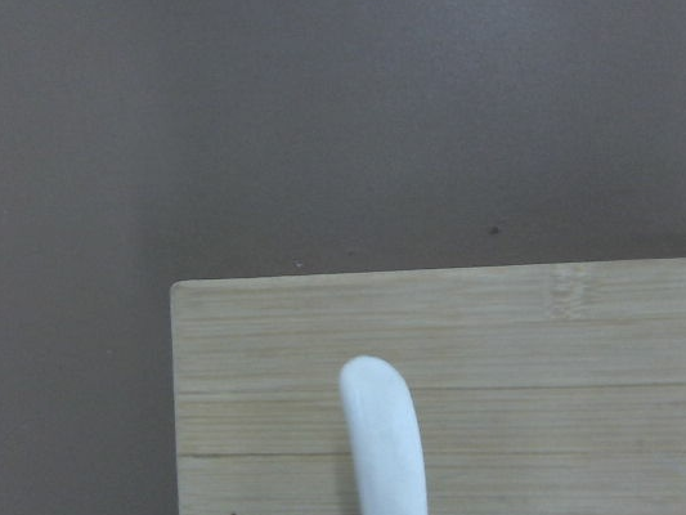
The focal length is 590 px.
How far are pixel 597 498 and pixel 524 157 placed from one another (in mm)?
124

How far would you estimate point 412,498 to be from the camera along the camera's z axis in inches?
5.74

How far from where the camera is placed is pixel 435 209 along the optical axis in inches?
9.00

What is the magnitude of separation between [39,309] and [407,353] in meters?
0.153

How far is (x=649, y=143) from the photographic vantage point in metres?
0.220

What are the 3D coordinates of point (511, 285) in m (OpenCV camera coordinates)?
(0.059, 0.010, 0.209)

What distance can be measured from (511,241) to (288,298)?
0.283ft

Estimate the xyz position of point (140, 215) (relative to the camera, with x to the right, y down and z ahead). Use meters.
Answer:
(-0.082, -0.017, 0.243)

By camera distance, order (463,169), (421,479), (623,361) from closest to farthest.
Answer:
(421,479)
(623,361)
(463,169)

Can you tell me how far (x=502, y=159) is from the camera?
226 mm

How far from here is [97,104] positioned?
246 millimetres

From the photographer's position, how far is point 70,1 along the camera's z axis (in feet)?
0.814

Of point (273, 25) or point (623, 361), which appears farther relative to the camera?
point (273, 25)

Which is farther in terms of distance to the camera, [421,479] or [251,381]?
[251,381]

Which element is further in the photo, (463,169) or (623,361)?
(463,169)

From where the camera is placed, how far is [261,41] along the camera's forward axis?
0.238 metres

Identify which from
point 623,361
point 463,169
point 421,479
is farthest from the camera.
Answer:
point 463,169

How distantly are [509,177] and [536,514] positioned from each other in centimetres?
12.1

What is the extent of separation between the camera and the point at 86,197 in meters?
0.246

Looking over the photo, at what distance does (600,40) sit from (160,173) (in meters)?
0.178

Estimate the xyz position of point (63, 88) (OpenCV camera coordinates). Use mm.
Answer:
(-116, -71, 248)

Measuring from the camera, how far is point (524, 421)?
20.7cm

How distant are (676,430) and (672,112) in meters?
0.114
